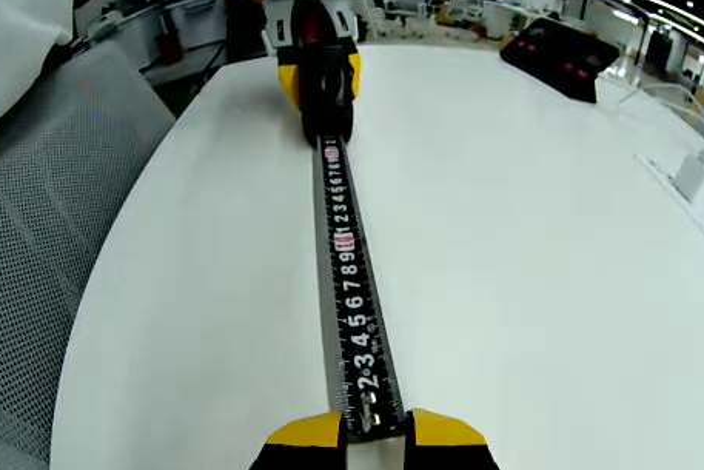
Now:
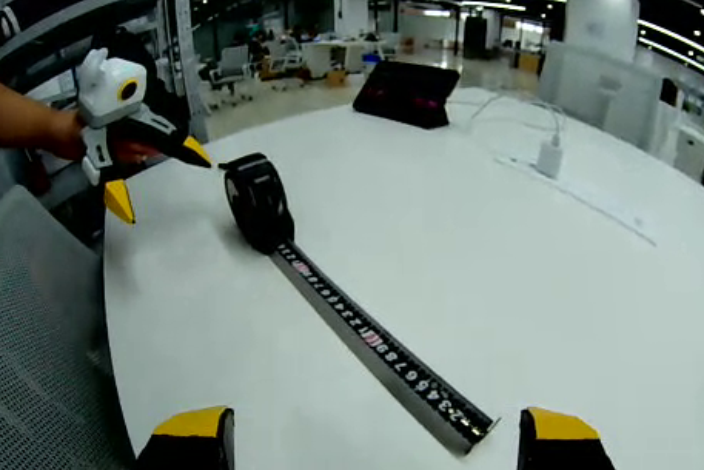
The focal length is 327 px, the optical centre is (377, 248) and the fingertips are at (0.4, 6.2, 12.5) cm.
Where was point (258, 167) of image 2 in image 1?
[338, 48]
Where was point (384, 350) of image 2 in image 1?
[347, 261]
